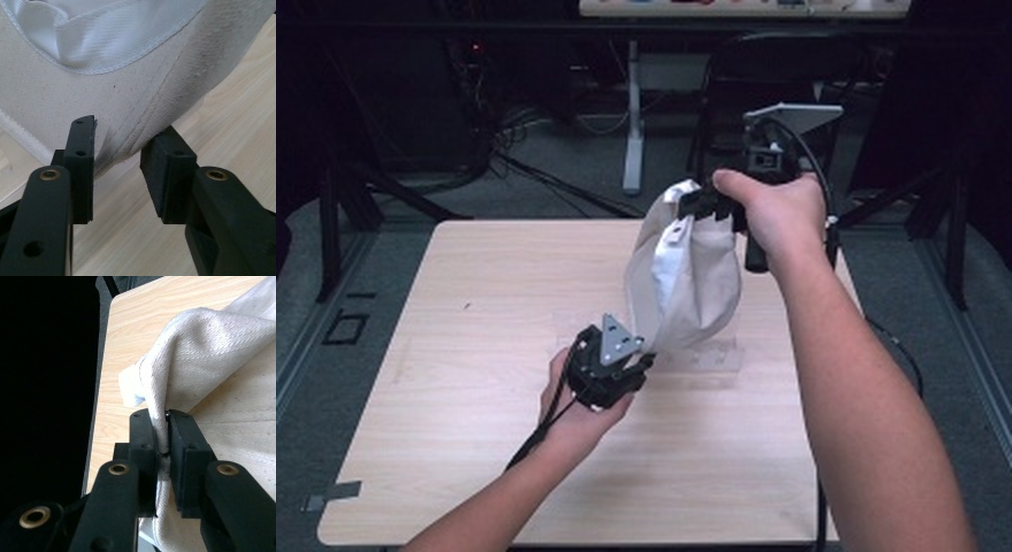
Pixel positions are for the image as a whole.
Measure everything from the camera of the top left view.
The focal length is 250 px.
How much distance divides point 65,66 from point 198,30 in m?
0.112

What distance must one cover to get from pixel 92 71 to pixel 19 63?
5.4 centimetres

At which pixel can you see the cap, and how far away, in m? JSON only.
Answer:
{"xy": [31, 74], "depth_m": 0.162}

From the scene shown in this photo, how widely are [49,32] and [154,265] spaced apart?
18.2cm

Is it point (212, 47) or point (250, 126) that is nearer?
point (212, 47)

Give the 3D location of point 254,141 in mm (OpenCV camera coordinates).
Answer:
(110, 4, 255)

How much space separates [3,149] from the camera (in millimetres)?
184

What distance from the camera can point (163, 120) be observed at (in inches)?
3.63

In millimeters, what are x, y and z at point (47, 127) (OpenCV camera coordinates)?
(-60, -7, 160)

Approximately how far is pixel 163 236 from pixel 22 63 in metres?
0.166

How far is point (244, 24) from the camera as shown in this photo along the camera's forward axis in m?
0.072

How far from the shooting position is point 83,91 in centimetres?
15.3

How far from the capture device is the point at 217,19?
6.9cm

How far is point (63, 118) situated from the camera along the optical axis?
15.7cm

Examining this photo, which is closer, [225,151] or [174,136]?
[174,136]

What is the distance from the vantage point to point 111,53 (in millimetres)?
145

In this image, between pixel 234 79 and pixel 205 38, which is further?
pixel 234 79

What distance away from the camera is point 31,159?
0.217 m
